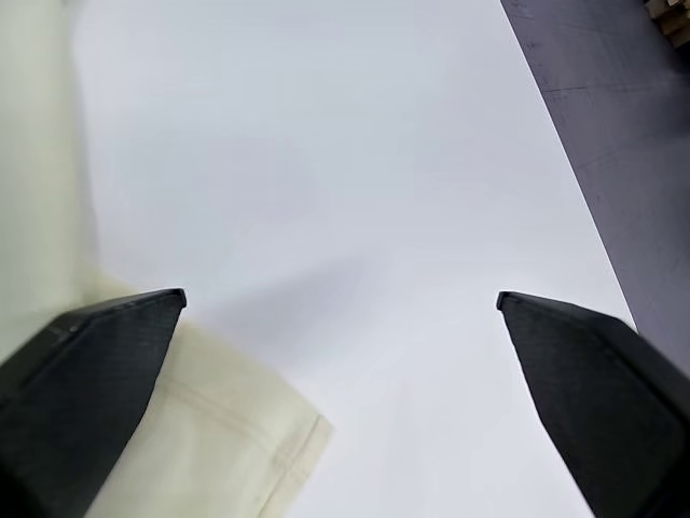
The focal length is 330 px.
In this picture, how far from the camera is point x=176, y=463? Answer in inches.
4.2 in
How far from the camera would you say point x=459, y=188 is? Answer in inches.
7.7 in
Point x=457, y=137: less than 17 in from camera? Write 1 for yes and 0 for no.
1
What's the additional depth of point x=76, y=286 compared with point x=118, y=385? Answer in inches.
1.3 in
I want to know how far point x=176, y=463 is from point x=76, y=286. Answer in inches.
2.6 in
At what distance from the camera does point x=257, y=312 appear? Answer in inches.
5.0 in
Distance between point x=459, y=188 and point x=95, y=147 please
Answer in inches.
6.9 in
